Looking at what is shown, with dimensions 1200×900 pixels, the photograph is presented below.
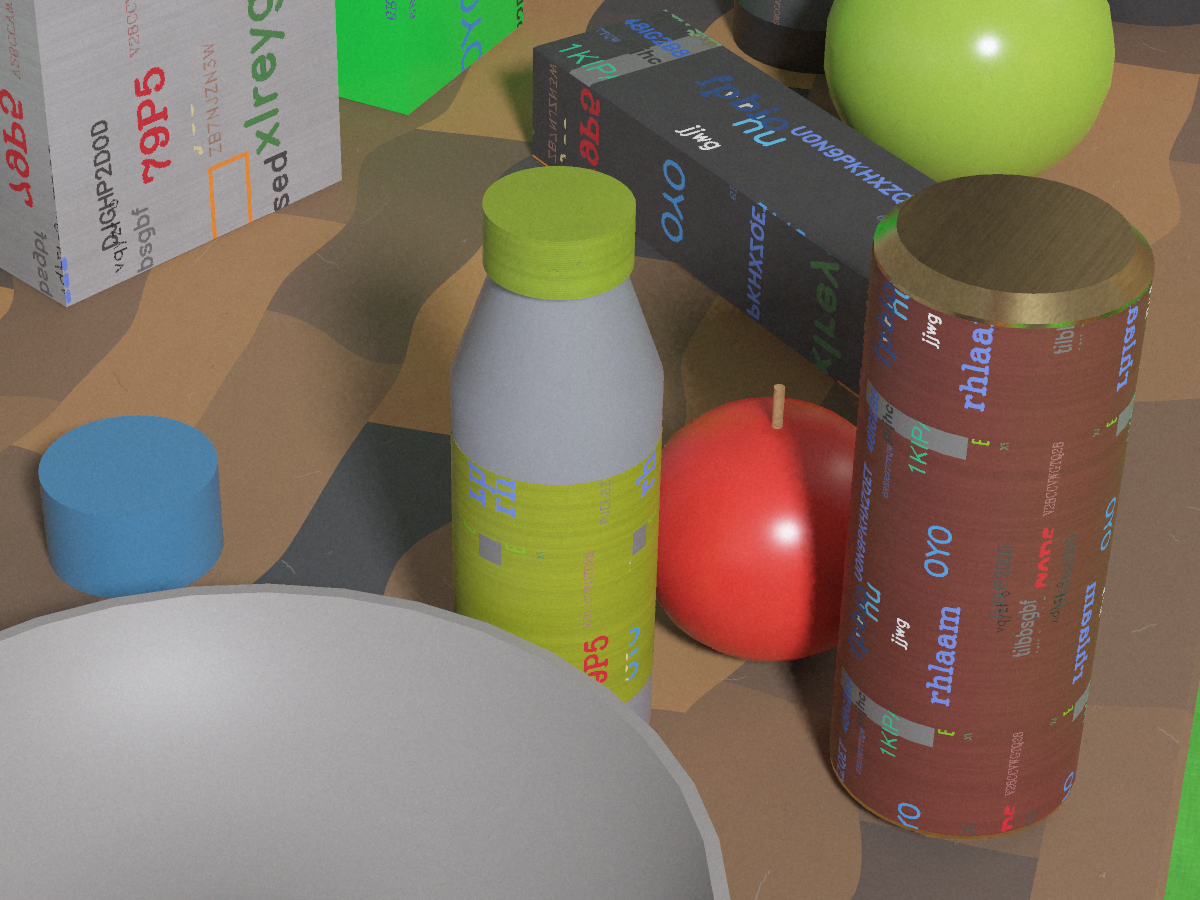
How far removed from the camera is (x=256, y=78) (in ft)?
2.49

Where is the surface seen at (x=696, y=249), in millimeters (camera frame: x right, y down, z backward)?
(27, -55, -756)

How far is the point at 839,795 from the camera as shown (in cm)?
58.6

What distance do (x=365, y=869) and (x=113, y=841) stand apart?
52 millimetres

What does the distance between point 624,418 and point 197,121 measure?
25.0cm

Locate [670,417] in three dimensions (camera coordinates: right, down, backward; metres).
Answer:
(0.018, -0.008, -0.704)

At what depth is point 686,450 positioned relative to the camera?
60.3 cm

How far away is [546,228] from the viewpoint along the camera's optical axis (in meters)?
0.53

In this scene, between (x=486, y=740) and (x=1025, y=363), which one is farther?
(x=486, y=740)

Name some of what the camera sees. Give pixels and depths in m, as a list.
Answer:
- can [984, 499]: 0.521 m
- bottle [560, 431]: 0.539 m

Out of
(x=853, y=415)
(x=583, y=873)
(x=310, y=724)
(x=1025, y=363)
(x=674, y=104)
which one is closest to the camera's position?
(x=1025, y=363)

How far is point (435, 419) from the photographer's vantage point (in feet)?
2.30

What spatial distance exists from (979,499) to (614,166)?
0.922 feet

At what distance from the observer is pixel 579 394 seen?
53.7cm

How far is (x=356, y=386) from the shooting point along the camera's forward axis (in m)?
0.71

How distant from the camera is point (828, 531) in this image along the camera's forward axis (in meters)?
0.59

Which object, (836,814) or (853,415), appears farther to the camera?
(853,415)
